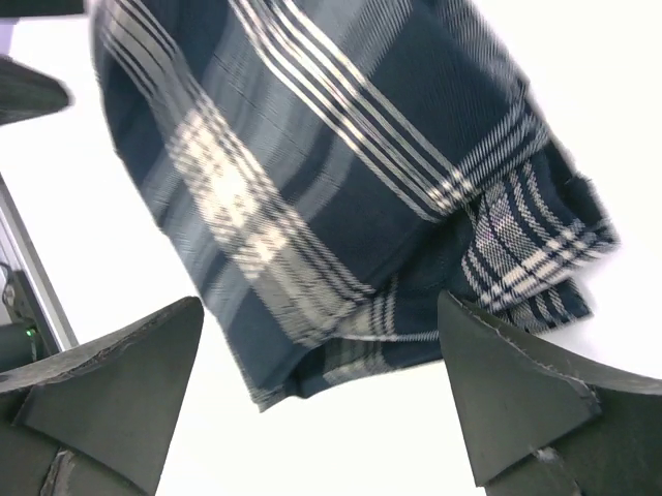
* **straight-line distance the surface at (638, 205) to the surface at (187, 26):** 20.1 cm
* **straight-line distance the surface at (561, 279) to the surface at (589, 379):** 6.9 cm
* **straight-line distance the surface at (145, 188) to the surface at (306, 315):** 11.4 cm
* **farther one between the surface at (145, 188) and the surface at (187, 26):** The surface at (145, 188)
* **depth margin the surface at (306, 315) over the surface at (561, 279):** 4.9 cm
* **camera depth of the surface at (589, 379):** 7.2 cm
